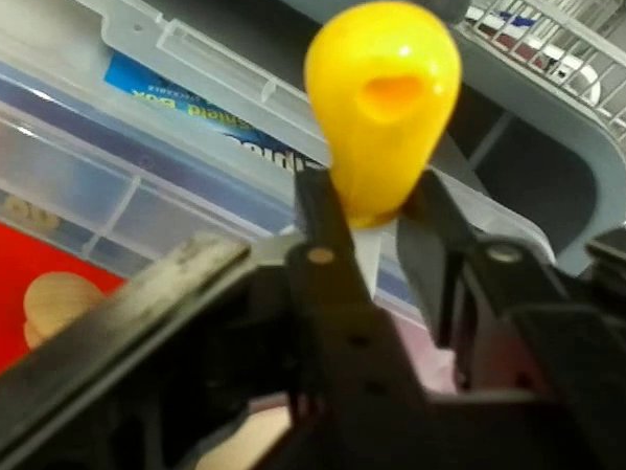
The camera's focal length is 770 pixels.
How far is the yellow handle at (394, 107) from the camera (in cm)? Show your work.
Physical span ≈ 2.7 cm
Endpoints: (322, 128), (457, 90)
Apparent span = √((457 - 322)² + (128 - 90)²) = 140 px
Depth = focal length · physical span / apparent span = 770 · 2.7 / 140 = 14.8 cm
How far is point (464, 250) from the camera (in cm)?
12.9
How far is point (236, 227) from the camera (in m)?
0.320
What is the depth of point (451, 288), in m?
0.131
